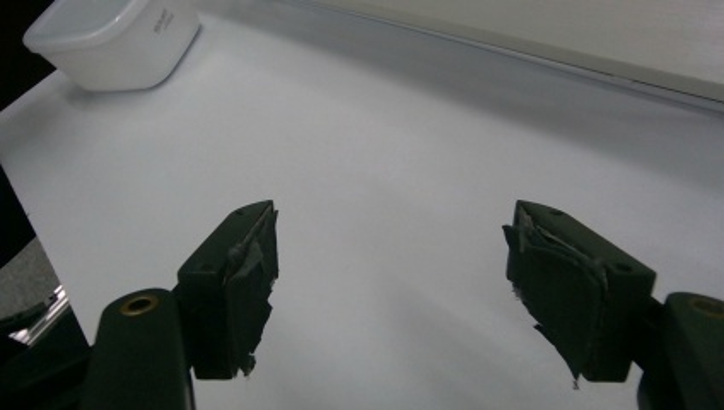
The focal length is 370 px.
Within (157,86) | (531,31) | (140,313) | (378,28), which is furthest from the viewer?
(157,86)

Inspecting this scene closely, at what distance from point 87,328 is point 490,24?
315mm

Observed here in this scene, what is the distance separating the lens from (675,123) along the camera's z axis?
183 millimetres

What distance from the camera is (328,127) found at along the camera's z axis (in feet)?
0.830

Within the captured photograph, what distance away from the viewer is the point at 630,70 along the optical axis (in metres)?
0.191

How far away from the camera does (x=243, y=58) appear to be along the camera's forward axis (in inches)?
12.71

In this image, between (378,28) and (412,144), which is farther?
(378,28)

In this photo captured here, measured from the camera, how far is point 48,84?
0.408 metres

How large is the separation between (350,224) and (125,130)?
0.239 metres

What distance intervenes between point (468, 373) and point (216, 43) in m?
0.346

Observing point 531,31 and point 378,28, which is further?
point 378,28

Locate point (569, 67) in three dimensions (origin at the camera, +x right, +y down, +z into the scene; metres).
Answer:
(0.119, -0.078, 0.211)

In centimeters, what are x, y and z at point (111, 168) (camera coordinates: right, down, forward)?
(-20.3, -3.0, 30.0)

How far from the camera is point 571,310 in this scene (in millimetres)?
76

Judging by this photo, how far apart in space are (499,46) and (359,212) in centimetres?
13.9

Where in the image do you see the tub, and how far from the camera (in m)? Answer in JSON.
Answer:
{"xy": [110, 40], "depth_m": 0.295}

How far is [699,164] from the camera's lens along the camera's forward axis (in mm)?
171

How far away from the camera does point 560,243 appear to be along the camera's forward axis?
79mm
